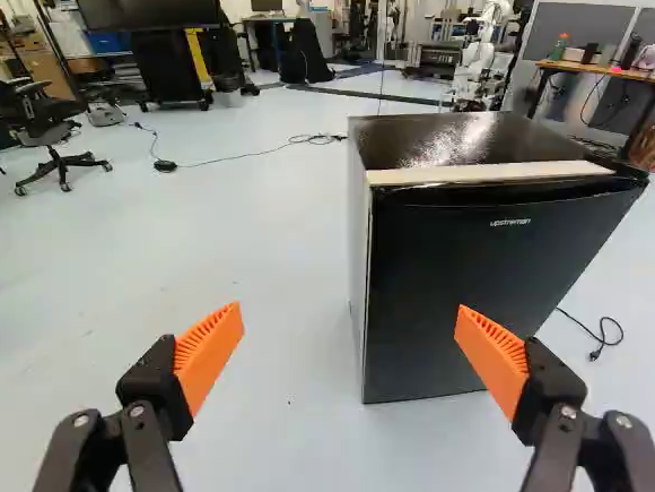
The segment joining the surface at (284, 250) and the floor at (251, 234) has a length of 1 ft.
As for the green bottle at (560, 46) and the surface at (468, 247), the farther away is the green bottle at (560, 46).
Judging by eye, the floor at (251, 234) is 6 ft from the camera.
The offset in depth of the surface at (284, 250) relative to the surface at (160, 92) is -8 ft.
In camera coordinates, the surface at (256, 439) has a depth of 3 ft.
